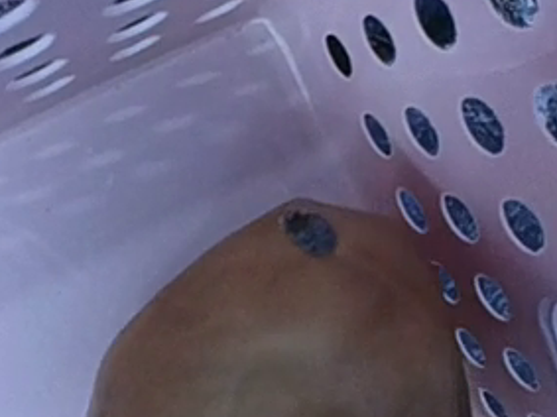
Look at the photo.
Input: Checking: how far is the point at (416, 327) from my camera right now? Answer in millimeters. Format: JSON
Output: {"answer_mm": 96}
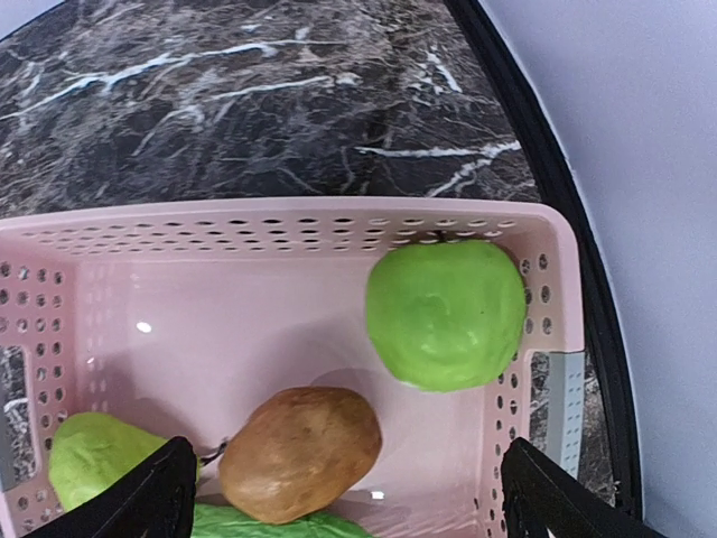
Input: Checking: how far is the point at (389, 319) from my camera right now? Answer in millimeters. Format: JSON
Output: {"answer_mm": 162}
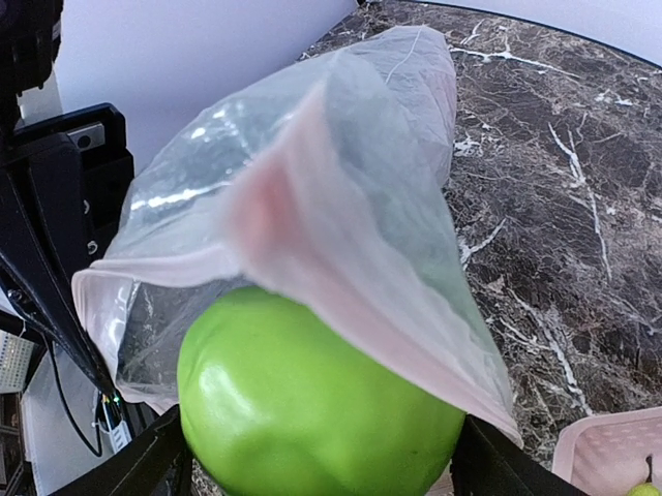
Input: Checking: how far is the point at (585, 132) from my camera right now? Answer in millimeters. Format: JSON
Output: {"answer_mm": 267}
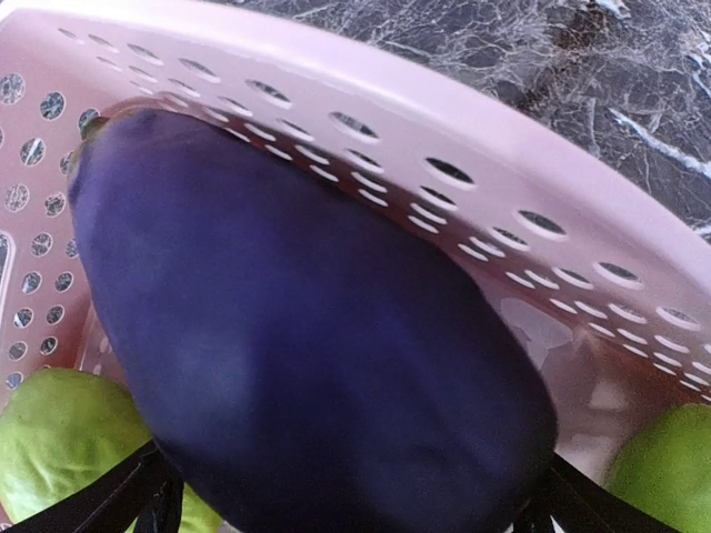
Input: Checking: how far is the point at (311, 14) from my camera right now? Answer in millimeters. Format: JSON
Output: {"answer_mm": 125}
